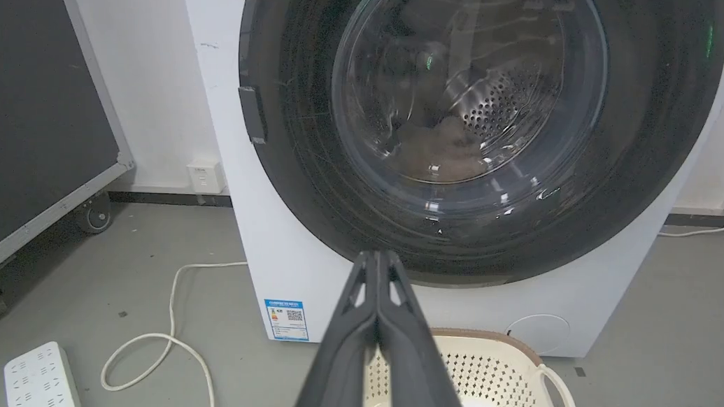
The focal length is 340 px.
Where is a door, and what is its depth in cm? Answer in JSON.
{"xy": [328, 199], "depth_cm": 43.9}
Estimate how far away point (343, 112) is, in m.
0.42
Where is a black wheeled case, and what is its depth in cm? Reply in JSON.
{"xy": [13, 136], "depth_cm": 69.5}
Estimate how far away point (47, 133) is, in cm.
77.8
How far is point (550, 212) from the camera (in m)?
0.41
